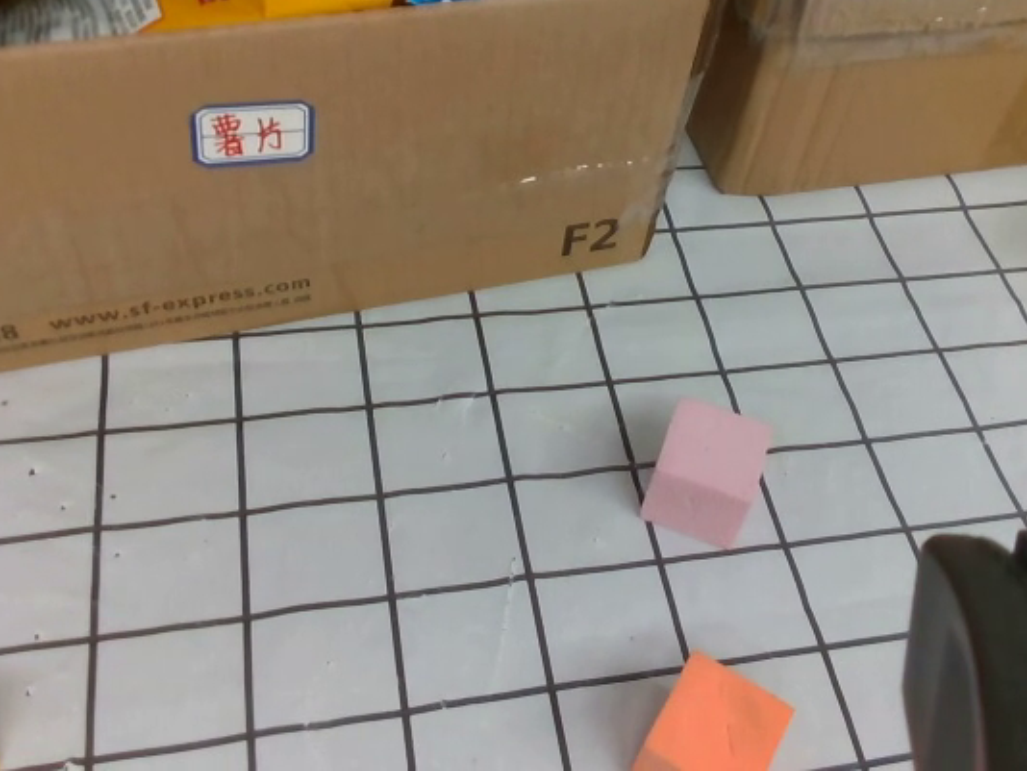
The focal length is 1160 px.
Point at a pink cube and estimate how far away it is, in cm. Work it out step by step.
Position in the image: (708, 468)
Edges: (689, 534), (730, 412)
Size in pixels = √((730 − 689)² + (534 − 412)²) = 129 px
Physical size ≈ 4.6 cm
Distance = focal length × physical size / size in pixels = 1160 × 4.6 / 129 = 41.4 cm
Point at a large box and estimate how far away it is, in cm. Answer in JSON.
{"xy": [949, 10], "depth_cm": 45.9}
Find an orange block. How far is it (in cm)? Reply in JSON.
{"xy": [718, 723], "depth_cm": 34.0}
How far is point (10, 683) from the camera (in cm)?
36.0
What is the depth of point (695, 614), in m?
0.399
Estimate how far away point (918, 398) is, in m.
0.471
